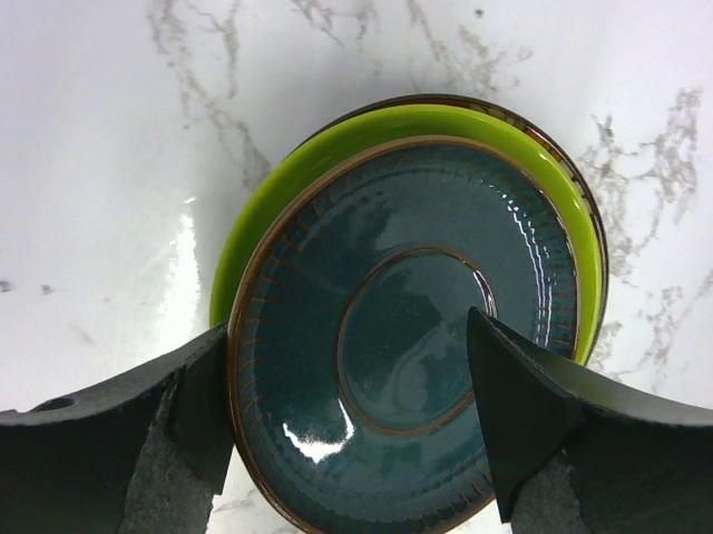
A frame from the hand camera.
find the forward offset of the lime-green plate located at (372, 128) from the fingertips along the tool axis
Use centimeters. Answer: 3.8 cm
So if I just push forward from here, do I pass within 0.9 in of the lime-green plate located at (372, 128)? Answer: No
